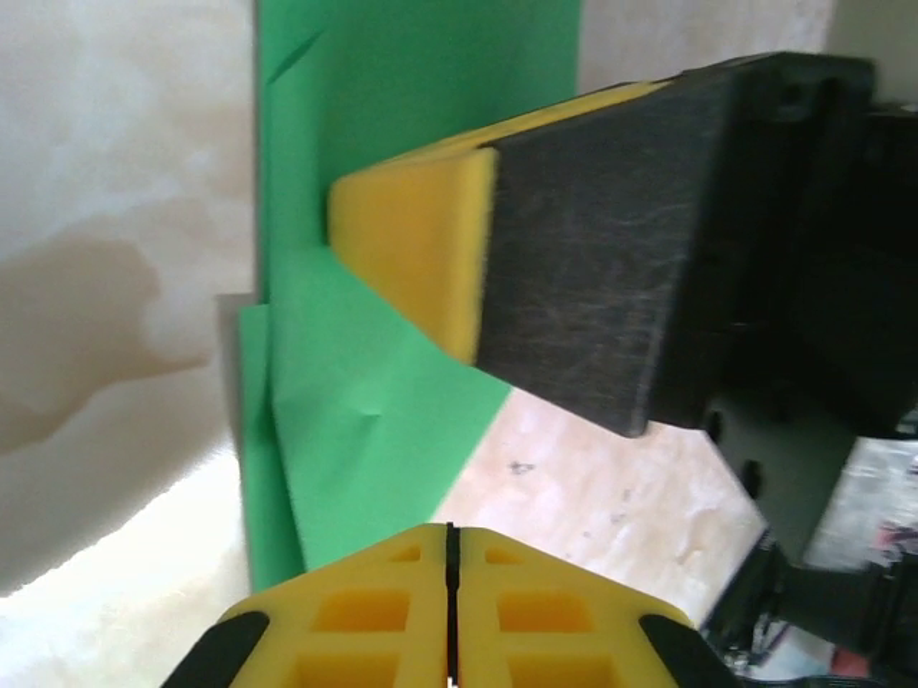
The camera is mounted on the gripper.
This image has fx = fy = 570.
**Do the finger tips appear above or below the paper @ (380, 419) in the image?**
Below

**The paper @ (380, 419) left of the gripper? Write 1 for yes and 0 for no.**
1

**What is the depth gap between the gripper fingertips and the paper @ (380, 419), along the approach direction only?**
Approx. 4.3 centimeters

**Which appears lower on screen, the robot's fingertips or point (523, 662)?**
Point (523, 662)

